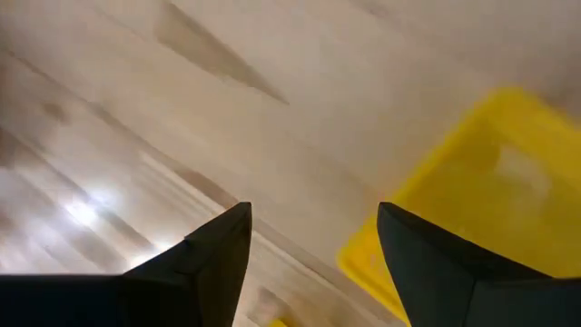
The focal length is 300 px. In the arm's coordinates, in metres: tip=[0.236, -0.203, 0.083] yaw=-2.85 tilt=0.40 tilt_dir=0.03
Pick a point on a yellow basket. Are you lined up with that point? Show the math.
Yellow basket: pixel (493, 187)
Going straight down, the gripper lands at: (360, 165)
Error right in the image ≈ 0.074 m
Error up in the image ≈ -0.005 m
Image right, in the arm's axes = (cos(yaw), sin(yaw)) = (cos(-2.85), sin(-2.85)) = (-0.958, -0.287)
Image up, in the arm's axes = (-sin(yaw), cos(yaw)) = (0.287, -0.958)
Move = error right × image right + error up × image up = 0.074 × (-0.958, -0.287) + (-0.005) × (0.287, -0.958) = (-0.072, -0.016) m
Goal = tip + move = (0.236, -0.203) + (-0.072, -0.016) = (0.164, -0.219) m
Length of the move = √((-0.072)² + (-0.016)²) = 0.074 m
Lined up (within 0.02 m)? 0.074 ≥ 0.02, so no
